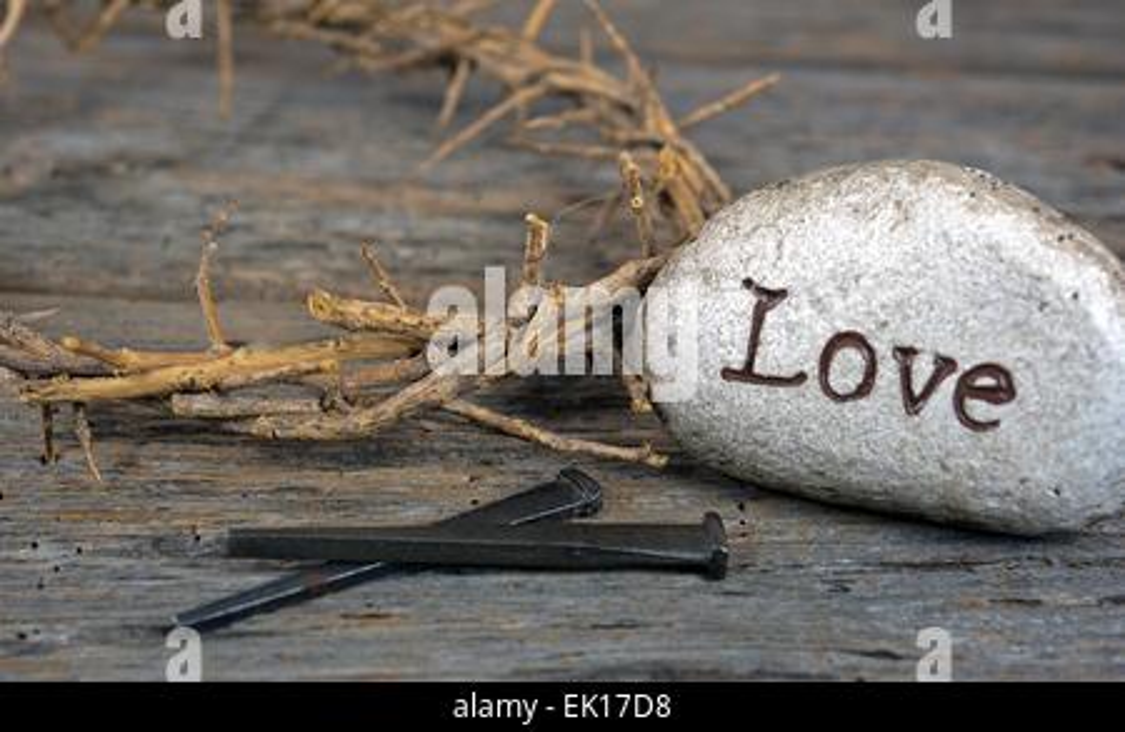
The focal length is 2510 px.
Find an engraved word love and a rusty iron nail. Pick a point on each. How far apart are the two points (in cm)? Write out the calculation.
Engraved word love: pixel (906, 358), depth ~ 36.5 cm
Rusty iron nail: pixel (353, 573), depth ~ 36.0 cm
Offset in the image plane ~ 8.6 cm
Depth offset = 36.5 - 36.0 = 0.5 cm
Total distance = sqrt(offset in the image plane**2 + depth offset**2) = sqrt(8.6**2 + 0.5**2) = 8.6 cm
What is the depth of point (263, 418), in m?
0.382
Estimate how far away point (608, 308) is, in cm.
38.8
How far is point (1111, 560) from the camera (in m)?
0.375
